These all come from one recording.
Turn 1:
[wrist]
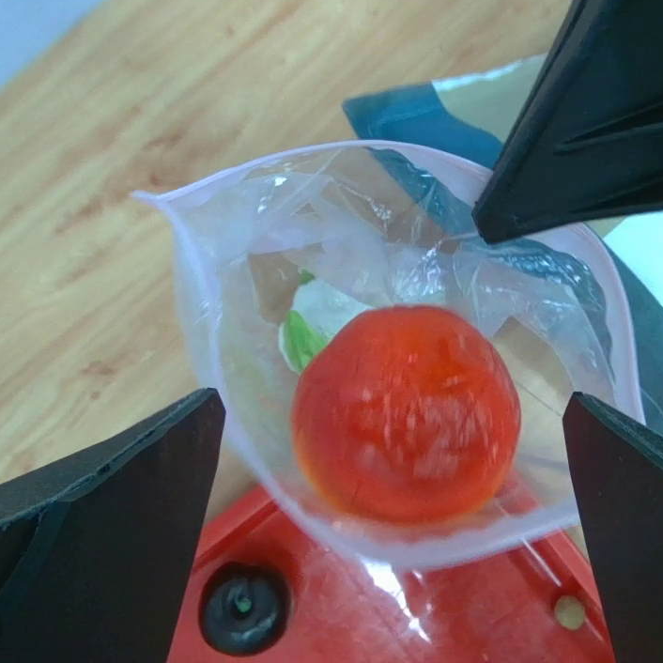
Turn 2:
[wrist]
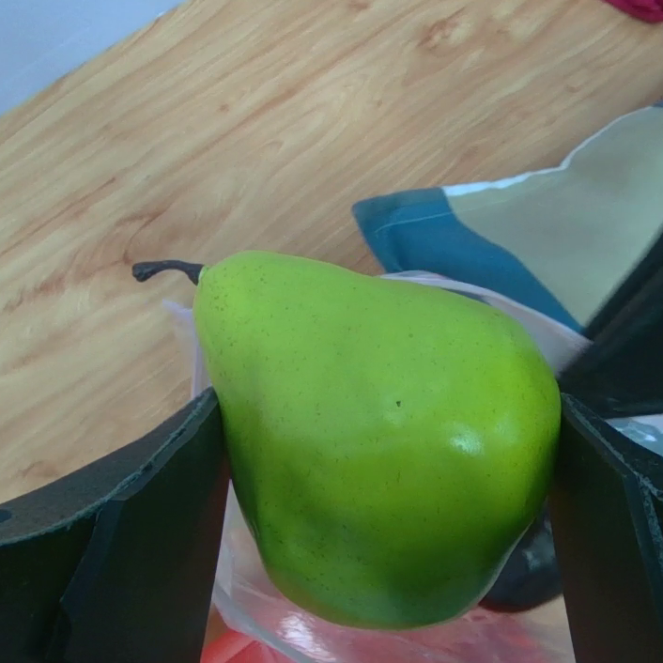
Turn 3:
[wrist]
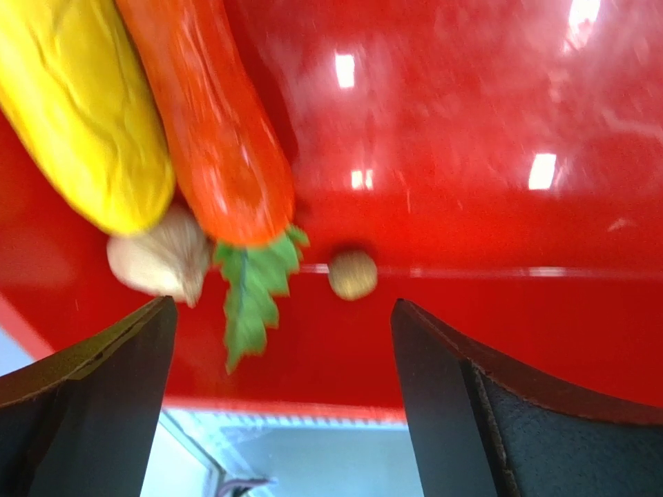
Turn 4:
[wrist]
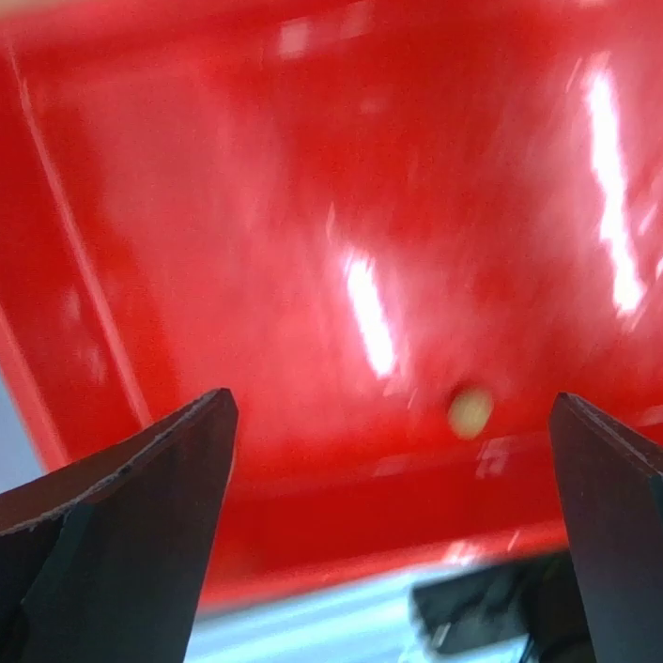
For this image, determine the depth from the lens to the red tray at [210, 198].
Around 323 mm.
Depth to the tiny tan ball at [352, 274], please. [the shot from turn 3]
Around 218 mm.
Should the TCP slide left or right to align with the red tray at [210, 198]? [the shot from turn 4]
Left.
